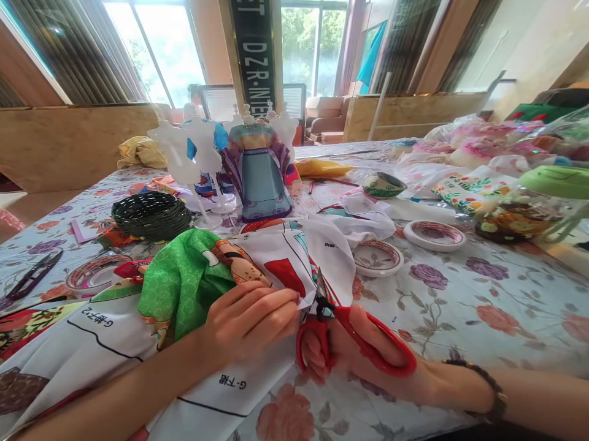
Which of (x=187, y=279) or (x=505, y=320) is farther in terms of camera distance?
(x=505, y=320)

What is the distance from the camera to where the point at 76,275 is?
27.9 cm

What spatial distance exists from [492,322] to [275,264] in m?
0.271

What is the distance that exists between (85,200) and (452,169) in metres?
1.005

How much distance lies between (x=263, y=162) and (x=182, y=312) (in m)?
0.301

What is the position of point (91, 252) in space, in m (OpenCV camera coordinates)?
(-0.384, 0.080, 0.344)

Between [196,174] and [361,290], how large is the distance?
364mm

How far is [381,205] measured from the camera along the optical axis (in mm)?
444

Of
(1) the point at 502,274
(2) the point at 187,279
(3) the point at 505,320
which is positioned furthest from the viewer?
(1) the point at 502,274

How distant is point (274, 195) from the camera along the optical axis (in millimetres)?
385

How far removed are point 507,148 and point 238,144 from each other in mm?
672

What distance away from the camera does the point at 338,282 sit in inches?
10.73

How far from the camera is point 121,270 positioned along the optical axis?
22.3 cm

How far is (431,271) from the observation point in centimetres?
30.8

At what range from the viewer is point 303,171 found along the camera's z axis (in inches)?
25.51

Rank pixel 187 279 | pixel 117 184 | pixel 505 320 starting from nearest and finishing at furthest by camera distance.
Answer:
1. pixel 187 279
2. pixel 505 320
3. pixel 117 184

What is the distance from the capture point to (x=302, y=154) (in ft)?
3.157

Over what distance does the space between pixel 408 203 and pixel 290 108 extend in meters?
3.302

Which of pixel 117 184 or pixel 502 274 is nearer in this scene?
pixel 502 274

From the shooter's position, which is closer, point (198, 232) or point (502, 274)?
point (198, 232)

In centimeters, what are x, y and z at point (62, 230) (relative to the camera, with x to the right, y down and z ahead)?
(-52.1, 2.9, 40.6)

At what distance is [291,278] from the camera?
212 mm

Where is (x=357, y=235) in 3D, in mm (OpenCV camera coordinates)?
(104, 34, 331)
